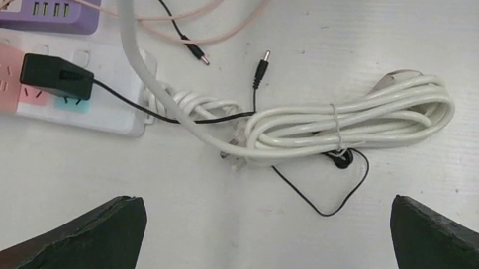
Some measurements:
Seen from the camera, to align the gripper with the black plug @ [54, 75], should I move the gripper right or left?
left
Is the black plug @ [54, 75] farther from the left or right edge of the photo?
right
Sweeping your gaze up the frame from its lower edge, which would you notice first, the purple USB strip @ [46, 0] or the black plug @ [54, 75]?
the black plug
